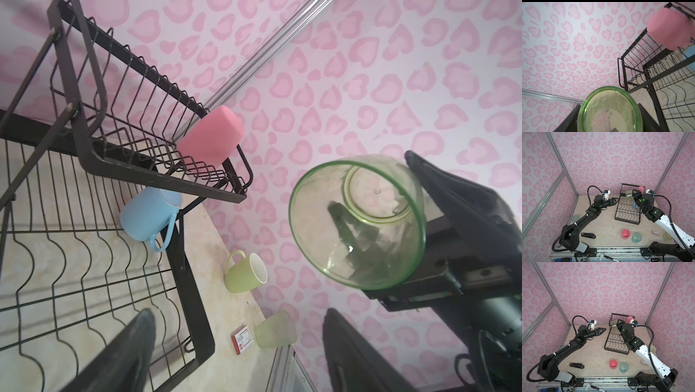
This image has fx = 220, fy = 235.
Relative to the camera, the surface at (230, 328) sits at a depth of five hundred forty-five millimetres.
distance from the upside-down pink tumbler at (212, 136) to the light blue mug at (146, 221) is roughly one hundred ninety-three millimetres
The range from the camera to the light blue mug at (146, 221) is three hundred eighty-four millimetres.
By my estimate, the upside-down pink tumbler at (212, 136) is three hundred forty-one millimetres from the camera.
